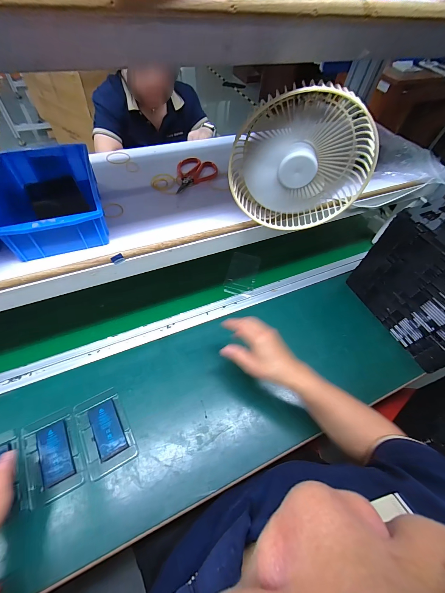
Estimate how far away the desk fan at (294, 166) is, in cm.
38.7
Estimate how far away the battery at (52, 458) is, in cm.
42.3
